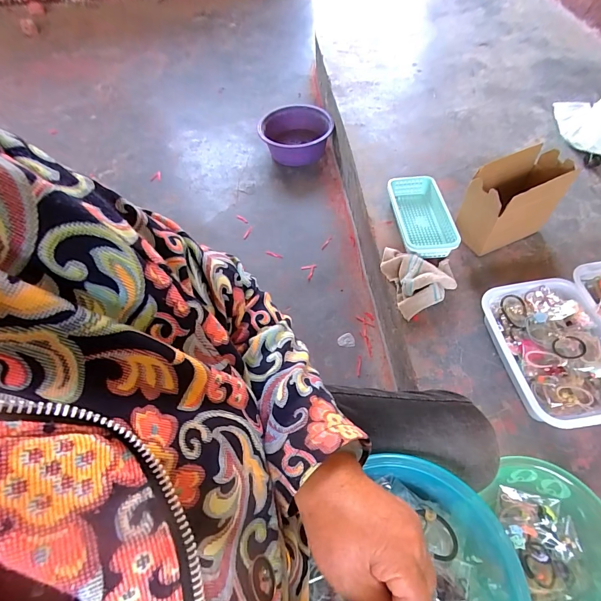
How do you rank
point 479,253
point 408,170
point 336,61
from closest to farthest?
point 479,253
point 408,170
point 336,61

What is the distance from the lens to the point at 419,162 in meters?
1.048

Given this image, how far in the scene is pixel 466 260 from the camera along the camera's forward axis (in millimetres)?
821

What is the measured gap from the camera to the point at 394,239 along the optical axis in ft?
2.842

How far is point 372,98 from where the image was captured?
1276mm

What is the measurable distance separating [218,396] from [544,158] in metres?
0.880

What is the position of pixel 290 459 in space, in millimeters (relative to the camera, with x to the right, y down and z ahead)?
(-6, 111, 231)

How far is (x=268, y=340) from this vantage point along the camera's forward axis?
30.5 centimetres

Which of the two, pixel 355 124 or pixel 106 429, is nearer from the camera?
pixel 106 429

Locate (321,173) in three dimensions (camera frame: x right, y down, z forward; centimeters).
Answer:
(9.1, -50.2, 136.3)

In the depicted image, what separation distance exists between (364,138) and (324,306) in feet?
1.957

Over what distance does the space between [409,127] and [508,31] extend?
2.728ft

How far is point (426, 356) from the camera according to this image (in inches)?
27.66

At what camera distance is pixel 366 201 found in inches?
37.86

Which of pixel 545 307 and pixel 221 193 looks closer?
pixel 545 307

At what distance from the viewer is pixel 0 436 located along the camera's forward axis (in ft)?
0.364

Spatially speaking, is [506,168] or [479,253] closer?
[506,168]

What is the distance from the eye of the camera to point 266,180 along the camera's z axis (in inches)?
54.82

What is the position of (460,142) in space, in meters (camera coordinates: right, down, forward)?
(0.509, -0.497, 1.062)

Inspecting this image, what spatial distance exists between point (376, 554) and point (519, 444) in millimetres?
545

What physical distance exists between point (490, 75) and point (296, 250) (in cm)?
104.9

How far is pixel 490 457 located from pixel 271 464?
0.904 ft

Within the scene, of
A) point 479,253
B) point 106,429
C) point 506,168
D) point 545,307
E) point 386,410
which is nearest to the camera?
point 106,429
